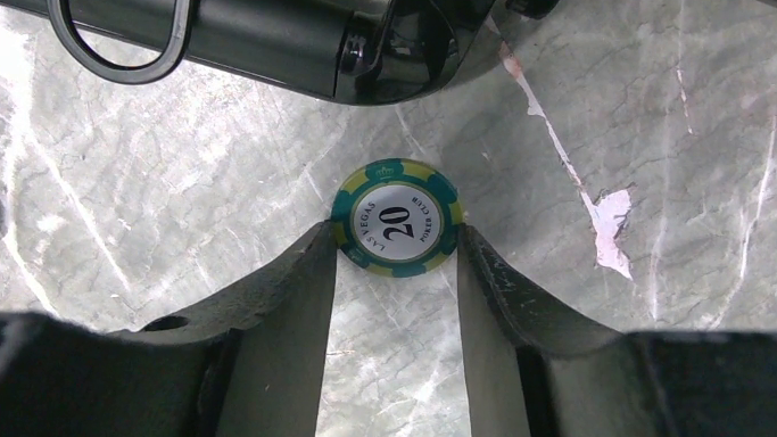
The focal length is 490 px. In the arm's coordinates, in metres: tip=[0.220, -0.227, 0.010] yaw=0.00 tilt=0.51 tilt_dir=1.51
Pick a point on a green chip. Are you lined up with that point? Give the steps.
Green chip: pixel (397, 213)
Where the gripper would land: (398, 234)
Error right in the picture ≈ 0.000 m
Error up in the picture ≈ 0.008 m
Picture right, in the arm's axes = (cos(yaw), sin(yaw)) = (cos(0.00), sin(0.00)) = (1.000, 0.000)
Picture up, in the arm's axes = (-sin(yaw), cos(yaw)) = (0.000, 1.000)
Move = error right × picture right + error up × picture up = 0.000 × (1.000, 0.000) + 0.008 × (0.000, 1.000) = (0.000, 0.008) m
Target = tip + move = (0.220, -0.227) + (0.000, 0.008) = (0.220, -0.219) m
Distance to move = √(0.000² + 0.008²) = 0.008 m
Lined up (within 0.02 m)? 0.008 < 0.02, so yes
